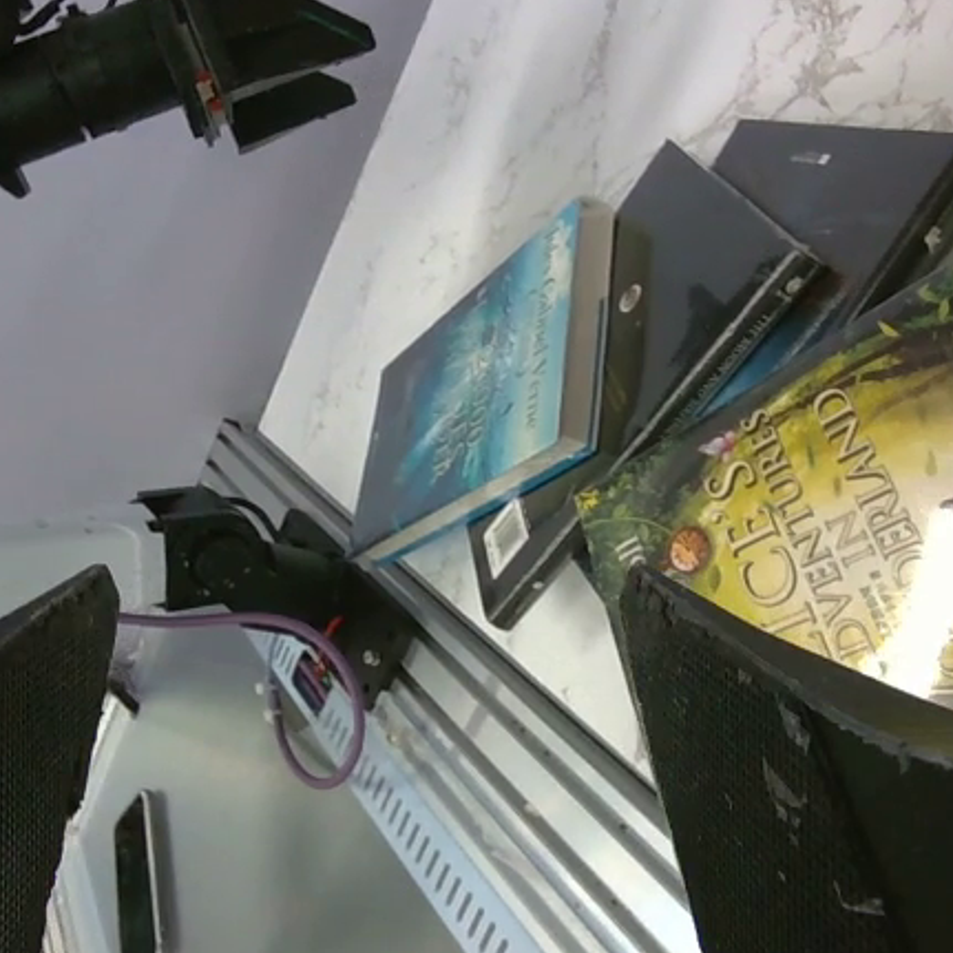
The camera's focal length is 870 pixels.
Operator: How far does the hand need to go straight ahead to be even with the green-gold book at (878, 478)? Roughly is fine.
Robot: Approx. 8 cm.
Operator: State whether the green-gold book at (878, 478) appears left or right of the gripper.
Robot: right
